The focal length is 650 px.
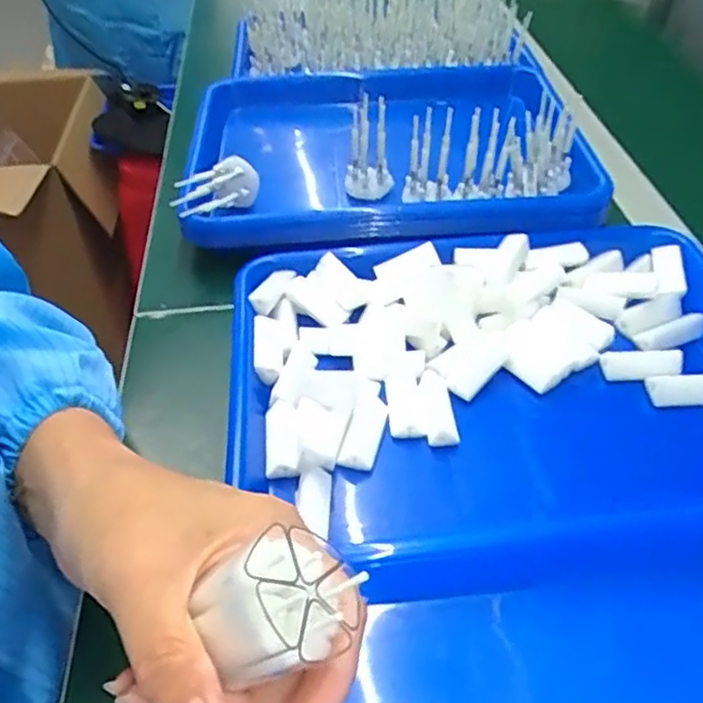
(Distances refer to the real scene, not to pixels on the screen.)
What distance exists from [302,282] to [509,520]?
0.691 feet

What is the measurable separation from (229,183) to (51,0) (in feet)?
3.807

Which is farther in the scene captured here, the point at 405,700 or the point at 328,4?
the point at 328,4

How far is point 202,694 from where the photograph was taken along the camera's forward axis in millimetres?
186

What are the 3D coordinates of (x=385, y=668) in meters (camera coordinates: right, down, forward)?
(0.017, 0.154, 0.317)

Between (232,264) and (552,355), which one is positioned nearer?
(552,355)

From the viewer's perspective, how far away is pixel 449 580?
319mm

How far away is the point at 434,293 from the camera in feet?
1.399

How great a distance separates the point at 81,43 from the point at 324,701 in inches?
60.19

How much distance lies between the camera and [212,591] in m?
0.205

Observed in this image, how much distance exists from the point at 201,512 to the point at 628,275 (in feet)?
1.139

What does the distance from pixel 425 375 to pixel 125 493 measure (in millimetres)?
220

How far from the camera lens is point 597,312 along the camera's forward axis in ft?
1.428

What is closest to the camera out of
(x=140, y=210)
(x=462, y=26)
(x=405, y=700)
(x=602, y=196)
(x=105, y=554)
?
(x=105, y=554)

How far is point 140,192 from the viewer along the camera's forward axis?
46.98 inches

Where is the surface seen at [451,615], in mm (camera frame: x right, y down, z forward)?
(48, 127, 314)

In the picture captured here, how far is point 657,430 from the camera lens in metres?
0.383

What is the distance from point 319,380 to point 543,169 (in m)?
0.253

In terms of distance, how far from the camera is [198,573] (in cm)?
21.4

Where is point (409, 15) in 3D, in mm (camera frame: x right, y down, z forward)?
(63, -366, 713)

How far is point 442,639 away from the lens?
31.4cm

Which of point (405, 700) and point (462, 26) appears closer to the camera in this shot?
point (405, 700)

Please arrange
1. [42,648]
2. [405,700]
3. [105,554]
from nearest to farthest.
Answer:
[105,554] → [42,648] → [405,700]
